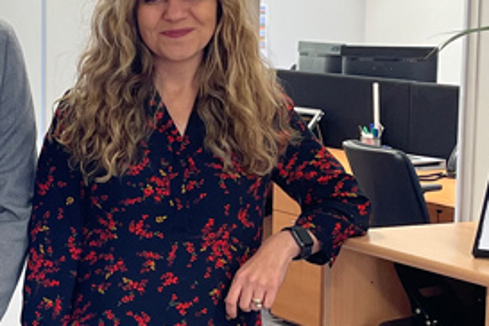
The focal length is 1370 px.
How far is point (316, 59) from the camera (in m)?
7.11
